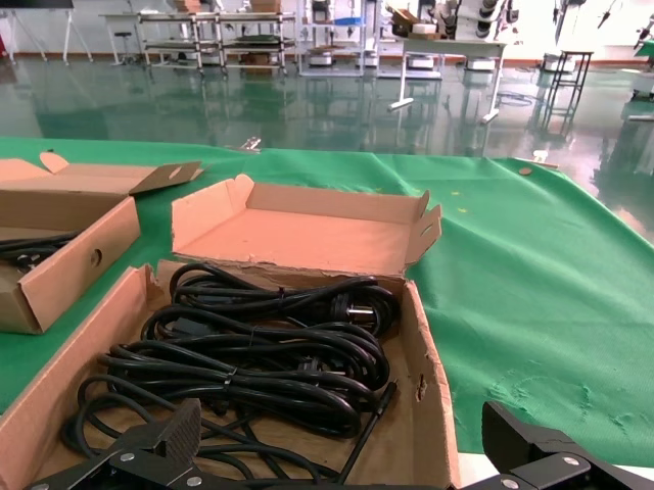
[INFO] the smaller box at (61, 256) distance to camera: 354 millimeters.
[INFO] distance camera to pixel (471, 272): 417 millimeters.
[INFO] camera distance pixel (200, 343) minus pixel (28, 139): -493 millimeters.
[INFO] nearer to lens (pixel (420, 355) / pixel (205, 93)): Pixel (420, 355).
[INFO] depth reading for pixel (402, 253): 433 millimeters.
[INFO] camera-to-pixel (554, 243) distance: 463 millimeters.
